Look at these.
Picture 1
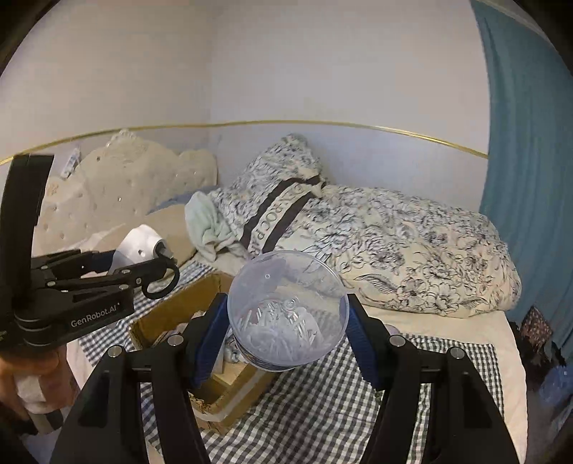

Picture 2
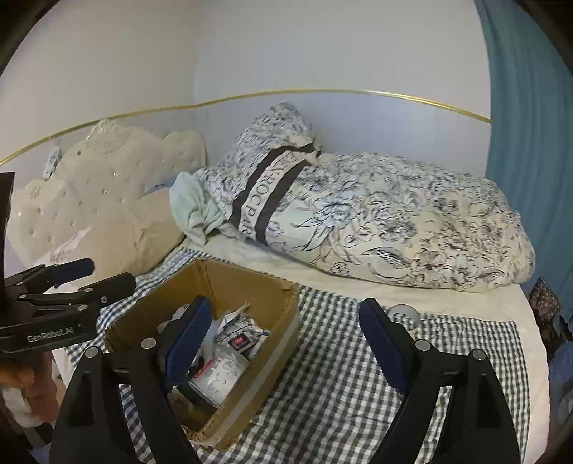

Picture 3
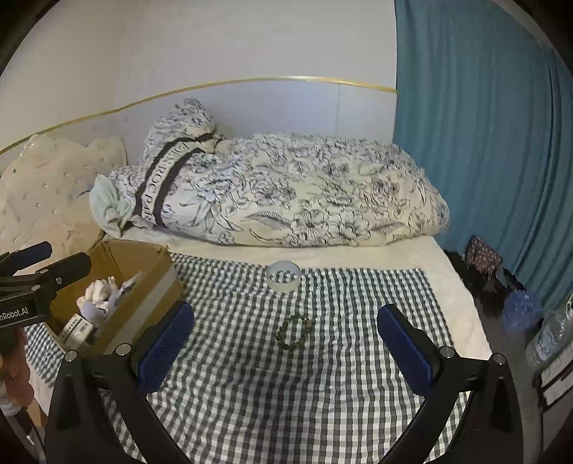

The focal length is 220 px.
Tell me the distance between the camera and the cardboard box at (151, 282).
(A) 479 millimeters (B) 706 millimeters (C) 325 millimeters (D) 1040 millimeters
C
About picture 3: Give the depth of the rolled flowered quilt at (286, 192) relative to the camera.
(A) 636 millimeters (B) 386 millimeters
A
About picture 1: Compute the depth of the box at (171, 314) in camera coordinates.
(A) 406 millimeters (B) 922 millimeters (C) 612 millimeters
A
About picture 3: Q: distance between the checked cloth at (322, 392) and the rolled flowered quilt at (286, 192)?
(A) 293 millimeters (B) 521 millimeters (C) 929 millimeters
B
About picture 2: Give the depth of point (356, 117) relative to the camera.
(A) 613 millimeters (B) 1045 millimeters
B
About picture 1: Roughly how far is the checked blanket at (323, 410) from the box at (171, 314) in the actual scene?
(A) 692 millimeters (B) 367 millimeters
B
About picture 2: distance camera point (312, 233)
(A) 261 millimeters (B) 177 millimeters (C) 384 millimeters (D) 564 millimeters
D
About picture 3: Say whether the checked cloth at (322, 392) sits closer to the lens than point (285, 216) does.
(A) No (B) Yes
B
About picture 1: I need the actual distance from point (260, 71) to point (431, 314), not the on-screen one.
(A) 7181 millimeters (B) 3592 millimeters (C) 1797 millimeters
C
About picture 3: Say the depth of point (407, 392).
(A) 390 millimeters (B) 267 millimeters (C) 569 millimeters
B
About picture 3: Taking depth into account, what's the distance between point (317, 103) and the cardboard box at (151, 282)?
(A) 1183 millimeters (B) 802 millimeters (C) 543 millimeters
A
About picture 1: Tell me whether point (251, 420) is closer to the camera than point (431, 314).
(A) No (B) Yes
B
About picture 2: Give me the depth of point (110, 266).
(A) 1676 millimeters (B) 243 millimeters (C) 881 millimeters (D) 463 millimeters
D
